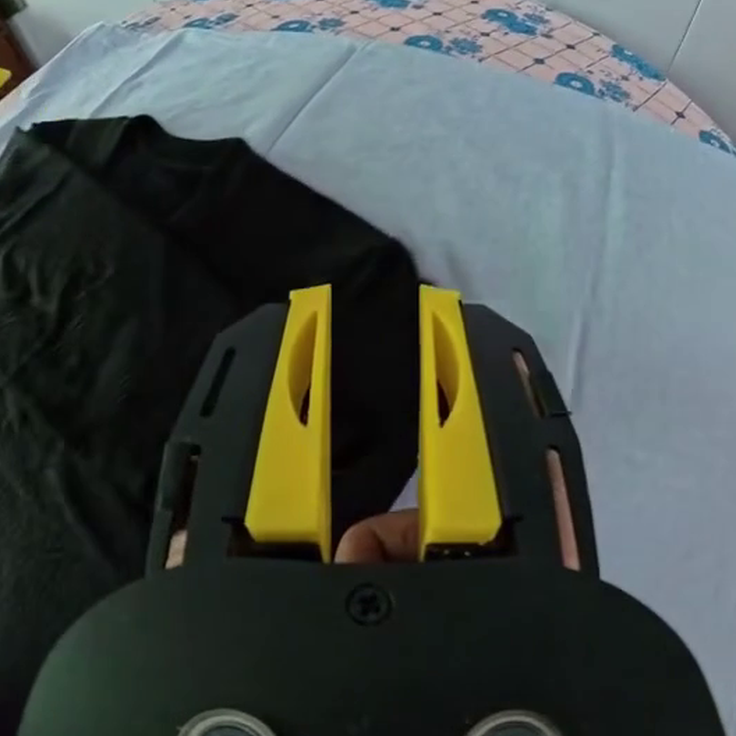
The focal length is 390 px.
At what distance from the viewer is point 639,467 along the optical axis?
250 millimetres

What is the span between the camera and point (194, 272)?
0.962 feet

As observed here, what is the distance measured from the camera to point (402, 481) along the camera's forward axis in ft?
0.841

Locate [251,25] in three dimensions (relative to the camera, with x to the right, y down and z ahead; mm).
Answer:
(-203, -557, 463)

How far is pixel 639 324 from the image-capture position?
0.280 m

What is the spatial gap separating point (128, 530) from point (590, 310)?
15.31 inches

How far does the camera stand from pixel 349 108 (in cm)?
37.0

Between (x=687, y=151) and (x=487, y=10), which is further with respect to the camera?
(x=487, y=10)

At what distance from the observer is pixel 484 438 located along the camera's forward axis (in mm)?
76

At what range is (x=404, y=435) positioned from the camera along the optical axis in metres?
0.258

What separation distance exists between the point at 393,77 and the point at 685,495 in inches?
20.87

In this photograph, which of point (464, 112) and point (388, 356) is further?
point (464, 112)

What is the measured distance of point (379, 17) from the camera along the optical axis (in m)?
0.446

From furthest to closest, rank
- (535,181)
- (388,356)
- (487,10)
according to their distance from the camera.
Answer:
(487,10) → (535,181) → (388,356)

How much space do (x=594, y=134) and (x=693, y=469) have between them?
364 millimetres

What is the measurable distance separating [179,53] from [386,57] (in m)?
0.346

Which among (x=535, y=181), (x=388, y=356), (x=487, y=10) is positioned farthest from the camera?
(x=487, y=10)

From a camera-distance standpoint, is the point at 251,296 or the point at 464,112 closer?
the point at 251,296

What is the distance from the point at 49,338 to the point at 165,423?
161mm

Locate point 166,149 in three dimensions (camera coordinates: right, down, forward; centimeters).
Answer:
(-23.0, -23.6, 35.5)

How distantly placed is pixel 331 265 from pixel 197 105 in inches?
13.25

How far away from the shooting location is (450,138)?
348 millimetres

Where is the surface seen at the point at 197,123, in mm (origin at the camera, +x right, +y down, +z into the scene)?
(-211, -287, 380)
